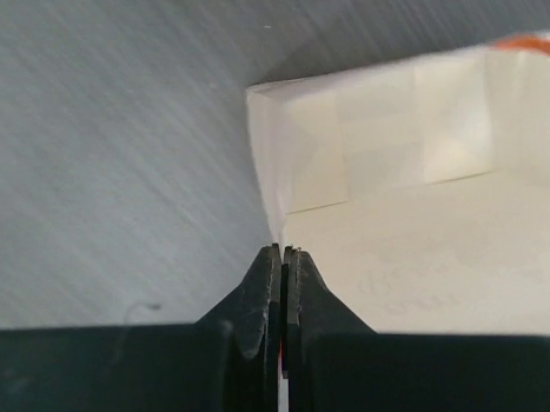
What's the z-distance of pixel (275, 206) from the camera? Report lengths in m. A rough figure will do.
0.41 m
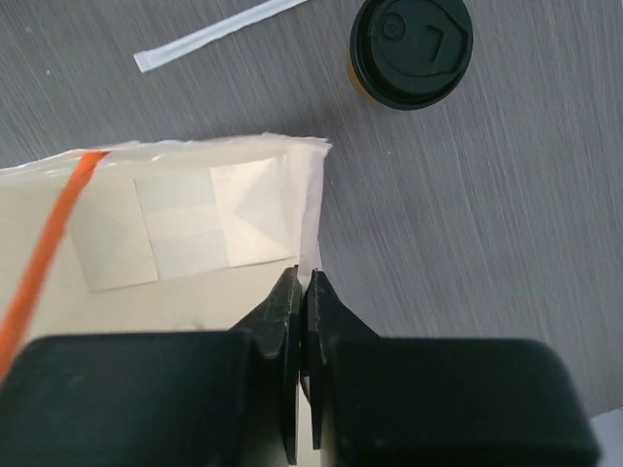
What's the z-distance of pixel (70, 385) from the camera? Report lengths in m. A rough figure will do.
0.03 m
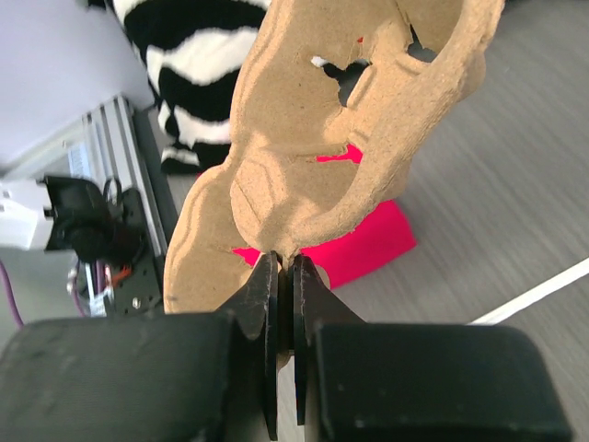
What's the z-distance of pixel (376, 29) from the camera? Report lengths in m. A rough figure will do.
0.15 m
